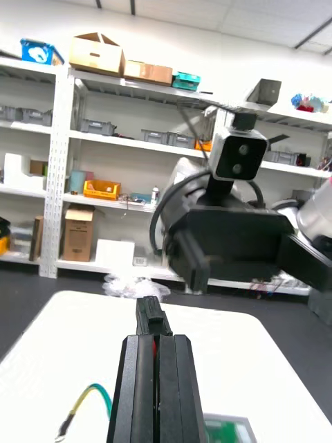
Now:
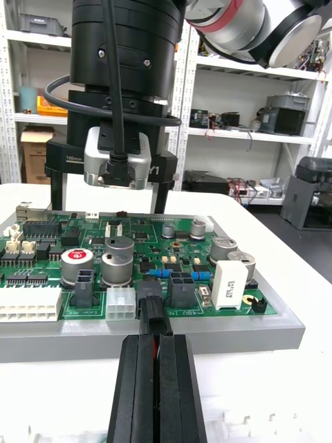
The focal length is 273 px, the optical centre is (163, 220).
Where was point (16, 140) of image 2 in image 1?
[60, 216]
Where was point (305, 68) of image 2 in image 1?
[328, 169]
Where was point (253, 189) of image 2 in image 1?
[278, 277]
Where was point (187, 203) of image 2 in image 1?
[217, 328]
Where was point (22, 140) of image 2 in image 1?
[66, 217]
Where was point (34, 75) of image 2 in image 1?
[84, 159]
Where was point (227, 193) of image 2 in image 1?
[252, 278]
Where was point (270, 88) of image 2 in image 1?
[295, 182]
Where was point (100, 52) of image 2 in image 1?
hidden
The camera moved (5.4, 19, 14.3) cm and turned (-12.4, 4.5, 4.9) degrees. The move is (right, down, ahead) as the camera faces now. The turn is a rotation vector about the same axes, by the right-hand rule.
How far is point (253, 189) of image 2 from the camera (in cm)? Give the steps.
Match in image 1: (278, 277)
Lens distortion: small
With the camera's turn undone = (278, 277) rotated by (12.4, -4.5, -4.9) degrees = (253, 208)
Shift in y = 208 - 189 = 19 px
Pixels from centre = 208 - 220 = -12 px
Depth = (focal length * move down - pixels from centre * move ahead) / shift = (273 * 19 - (-12) * 14.3) / 19 = (5187 - (-171.6)) / 19 = 5358.6 / 19 = 282.0 cm
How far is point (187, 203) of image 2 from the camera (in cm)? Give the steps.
Match in image 1: (217, 328)
Lens distortion: small
With the camera's turn undone = (217, 328) rotated by (12.4, -4.5, -4.9) degrees = (199, 260)
Shift in y = 260 - 203 = 57 px
Pixels from centre = 260 - 220 = 40 px
Depth = (focal length * move down - pixels from centre * move ahead) / shift = (273 * 19 - 40 * 14.3) / 57 = (5187 - 572) / 57 = 4615 / 57 = 81.0 cm
